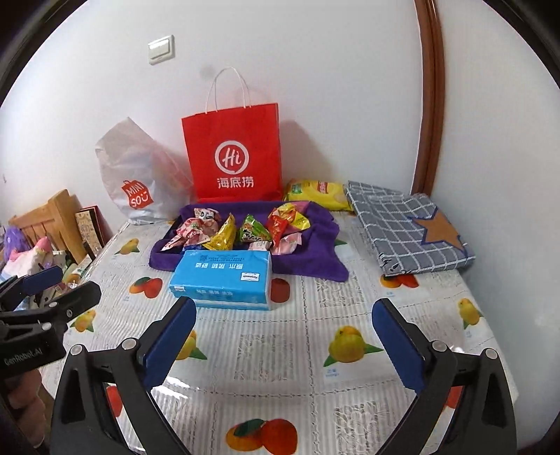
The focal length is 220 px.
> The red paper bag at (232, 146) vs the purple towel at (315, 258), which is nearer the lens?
The purple towel.
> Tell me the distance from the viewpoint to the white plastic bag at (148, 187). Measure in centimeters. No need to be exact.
Approximately 47cm.
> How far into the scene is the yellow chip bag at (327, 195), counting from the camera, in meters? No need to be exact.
Approximately 0.55m.
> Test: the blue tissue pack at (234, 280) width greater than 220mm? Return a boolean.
False
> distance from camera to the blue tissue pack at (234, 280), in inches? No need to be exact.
Approximately 12in.
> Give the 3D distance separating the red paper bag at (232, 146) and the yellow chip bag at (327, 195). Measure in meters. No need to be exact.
Approximately 0.27m.
